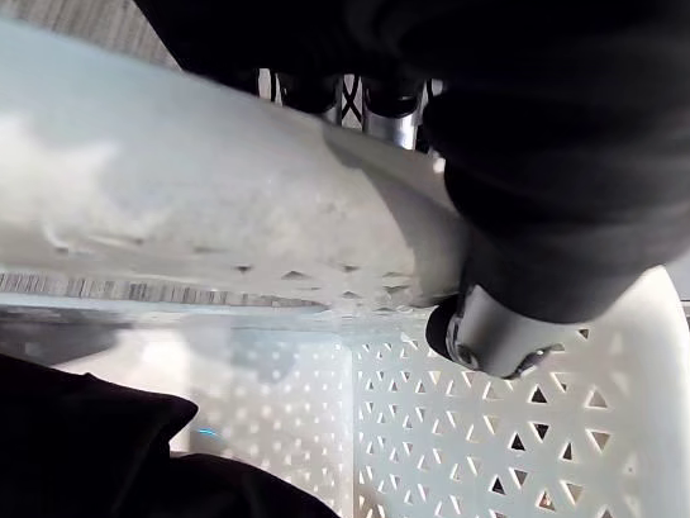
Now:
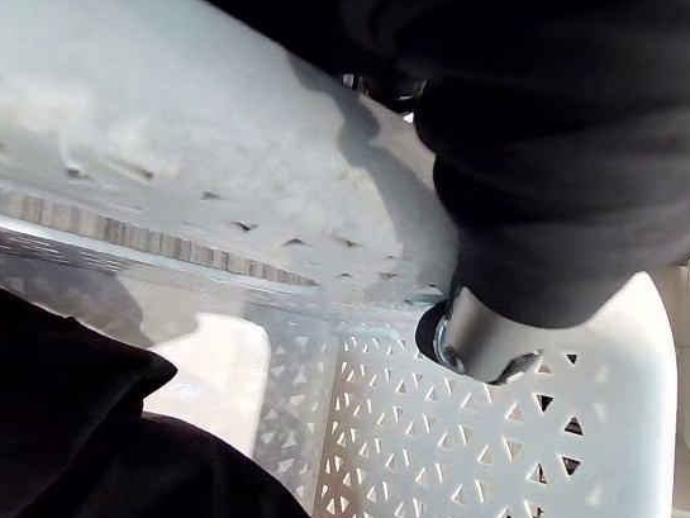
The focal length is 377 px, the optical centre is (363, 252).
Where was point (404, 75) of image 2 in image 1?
on the gripper
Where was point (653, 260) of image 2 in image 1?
on the gripper
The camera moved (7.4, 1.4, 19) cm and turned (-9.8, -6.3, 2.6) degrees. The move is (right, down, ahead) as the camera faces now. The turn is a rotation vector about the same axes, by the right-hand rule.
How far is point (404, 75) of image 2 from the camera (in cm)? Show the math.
Same point in image 1: it moves with the camera, so can't triangulate
Depth ~ 7.2 cm
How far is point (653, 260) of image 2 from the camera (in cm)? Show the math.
Same point in image 1: it moves with the camera, so can't triangulate
Depth ~ 6.1 cm
